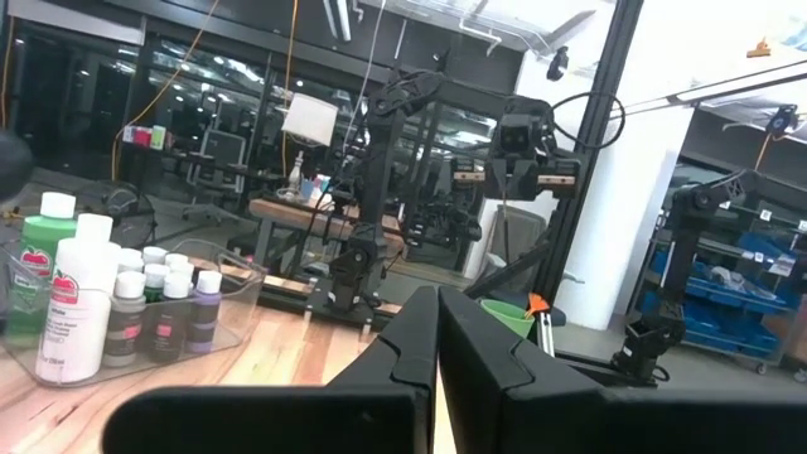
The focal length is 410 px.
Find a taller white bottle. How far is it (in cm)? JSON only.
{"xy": [85, 270], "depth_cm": 37.5}
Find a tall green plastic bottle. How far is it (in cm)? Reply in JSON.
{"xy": [48, 227], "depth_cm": 41.3}
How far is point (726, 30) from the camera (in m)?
3.052
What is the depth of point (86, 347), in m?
0.395
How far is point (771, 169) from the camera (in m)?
4.010
